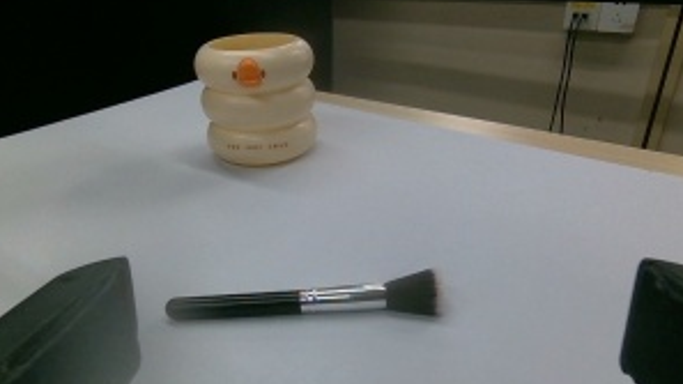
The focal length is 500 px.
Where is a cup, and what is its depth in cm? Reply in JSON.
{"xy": [254, 65], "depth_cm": 39.3}
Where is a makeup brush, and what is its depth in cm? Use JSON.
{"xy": [405, 295], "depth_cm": 26.4}
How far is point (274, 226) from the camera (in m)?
0.354
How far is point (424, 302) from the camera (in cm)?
26.1
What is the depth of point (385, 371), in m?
0.233
